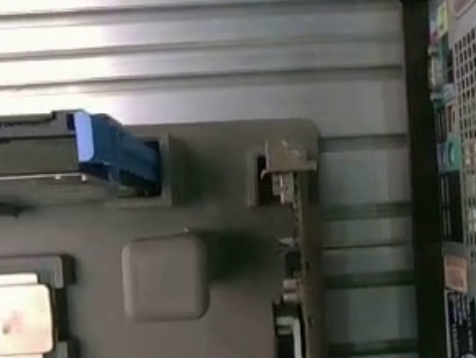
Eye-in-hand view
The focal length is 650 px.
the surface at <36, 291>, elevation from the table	2 cm.
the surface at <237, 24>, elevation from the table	0 cm.
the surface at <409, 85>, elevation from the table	2 cm.
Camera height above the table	37 cm.
